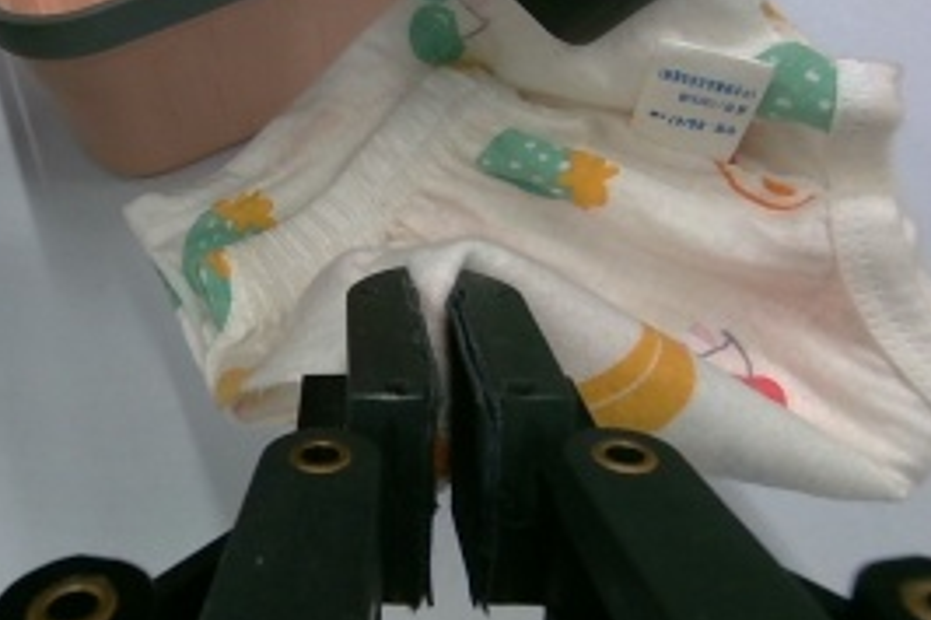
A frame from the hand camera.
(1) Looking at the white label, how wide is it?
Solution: 1.7 cm
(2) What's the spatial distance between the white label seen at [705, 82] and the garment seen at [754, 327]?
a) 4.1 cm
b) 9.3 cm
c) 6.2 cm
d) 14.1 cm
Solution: a) 4.1 cm
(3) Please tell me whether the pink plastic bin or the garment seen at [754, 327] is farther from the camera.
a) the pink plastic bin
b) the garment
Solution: a) the pink plastic bin
